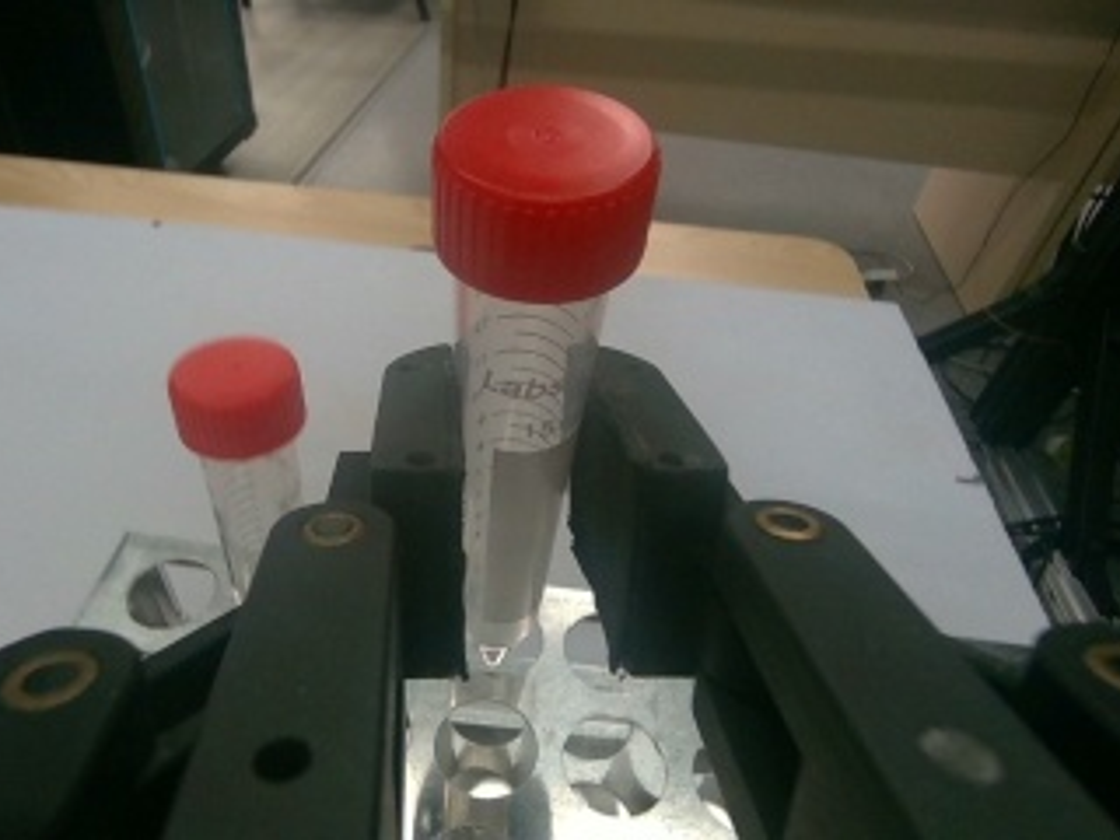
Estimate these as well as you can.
<question>Width across the red cap located at (547, 162), please.</question>
<answer>0.7in</answer>
